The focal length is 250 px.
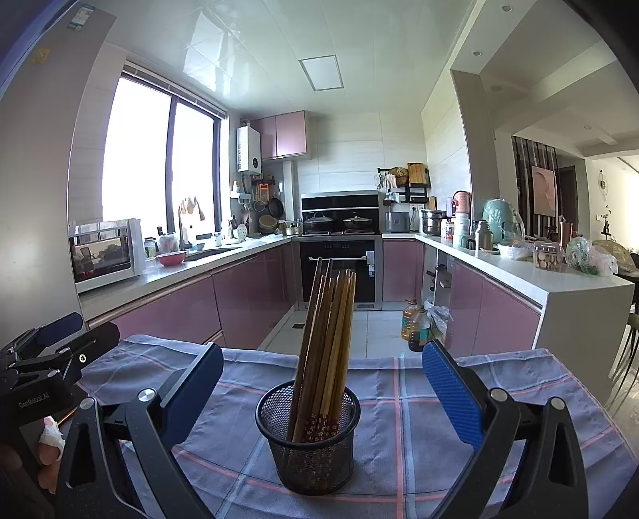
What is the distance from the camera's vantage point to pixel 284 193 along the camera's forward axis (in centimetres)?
280.7

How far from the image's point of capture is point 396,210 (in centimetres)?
264.0

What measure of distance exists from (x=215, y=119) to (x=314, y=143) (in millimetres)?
1216

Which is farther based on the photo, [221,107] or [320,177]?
[320,177]

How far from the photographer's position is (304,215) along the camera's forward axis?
2.736 m

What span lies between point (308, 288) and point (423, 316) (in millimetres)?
1236

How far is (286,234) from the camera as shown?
2.678 m

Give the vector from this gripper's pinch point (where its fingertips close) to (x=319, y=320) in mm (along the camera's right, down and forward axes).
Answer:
(-3, 6, 106)

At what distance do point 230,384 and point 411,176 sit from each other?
9.122 feet

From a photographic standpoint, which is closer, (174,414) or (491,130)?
(174,414)

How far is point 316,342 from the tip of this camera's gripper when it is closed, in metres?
0.102

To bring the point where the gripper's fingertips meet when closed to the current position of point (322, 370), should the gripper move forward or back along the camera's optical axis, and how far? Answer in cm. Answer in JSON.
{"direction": "forward", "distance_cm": 8.5}

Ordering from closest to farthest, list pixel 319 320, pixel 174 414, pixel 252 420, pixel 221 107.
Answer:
pixel 174 414
pixel 319 320
pixel 252 420
pixel 221 107

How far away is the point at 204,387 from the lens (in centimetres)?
8.3

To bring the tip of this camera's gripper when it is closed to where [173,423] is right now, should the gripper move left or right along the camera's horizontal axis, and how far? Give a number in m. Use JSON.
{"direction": "left", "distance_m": 0.049}

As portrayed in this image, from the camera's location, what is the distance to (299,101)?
6.812ft

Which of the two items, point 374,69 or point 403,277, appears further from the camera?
point 403,277

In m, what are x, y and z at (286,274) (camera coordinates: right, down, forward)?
(-0.343, -0.017, 2.407)

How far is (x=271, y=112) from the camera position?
2281 mm

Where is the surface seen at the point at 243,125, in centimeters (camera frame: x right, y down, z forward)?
(-87.3, -168.5, 225.9)

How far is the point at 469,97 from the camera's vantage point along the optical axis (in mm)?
1222

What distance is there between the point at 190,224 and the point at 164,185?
0.405 metres

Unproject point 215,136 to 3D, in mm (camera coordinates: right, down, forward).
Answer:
(-1092, -1442, 2050)

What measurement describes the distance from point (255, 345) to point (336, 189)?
198.1 cm

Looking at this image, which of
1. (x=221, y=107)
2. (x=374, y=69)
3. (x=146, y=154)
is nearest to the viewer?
(x=146, y=154)

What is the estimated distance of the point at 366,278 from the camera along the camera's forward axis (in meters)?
2.382

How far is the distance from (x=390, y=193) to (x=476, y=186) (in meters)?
1.271
